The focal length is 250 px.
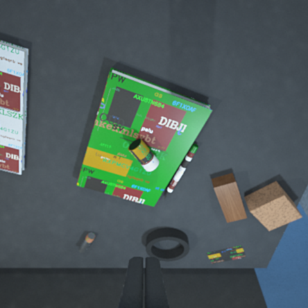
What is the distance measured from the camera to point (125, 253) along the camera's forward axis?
617 millimetres

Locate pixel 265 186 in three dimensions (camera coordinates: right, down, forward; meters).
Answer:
(0.211, 0.062, 0.476)

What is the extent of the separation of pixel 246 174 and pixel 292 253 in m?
1.785

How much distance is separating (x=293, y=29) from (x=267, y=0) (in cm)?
5.0

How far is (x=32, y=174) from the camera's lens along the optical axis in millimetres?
456

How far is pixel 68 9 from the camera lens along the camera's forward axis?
0.965 ft

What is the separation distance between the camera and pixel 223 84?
1.160 feet

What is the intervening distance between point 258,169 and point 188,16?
286 mm

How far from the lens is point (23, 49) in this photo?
0.319 meters

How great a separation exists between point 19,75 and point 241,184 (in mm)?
410

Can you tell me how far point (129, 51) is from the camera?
0.324 m

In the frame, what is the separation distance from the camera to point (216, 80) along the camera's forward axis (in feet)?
1.148

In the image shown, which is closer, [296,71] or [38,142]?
[296,71]

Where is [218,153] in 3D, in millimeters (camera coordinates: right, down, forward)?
(109, 0, 428)

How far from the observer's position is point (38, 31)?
308 mm

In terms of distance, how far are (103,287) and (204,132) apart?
58.7cm

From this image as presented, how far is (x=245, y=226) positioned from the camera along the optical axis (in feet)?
1.805

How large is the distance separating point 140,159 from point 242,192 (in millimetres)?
228

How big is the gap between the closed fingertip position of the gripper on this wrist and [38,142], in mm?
354

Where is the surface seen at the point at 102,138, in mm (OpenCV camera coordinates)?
(-82, -25, 387)

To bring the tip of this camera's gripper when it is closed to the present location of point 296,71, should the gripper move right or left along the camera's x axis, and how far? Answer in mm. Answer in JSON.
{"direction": "right", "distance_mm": 199}
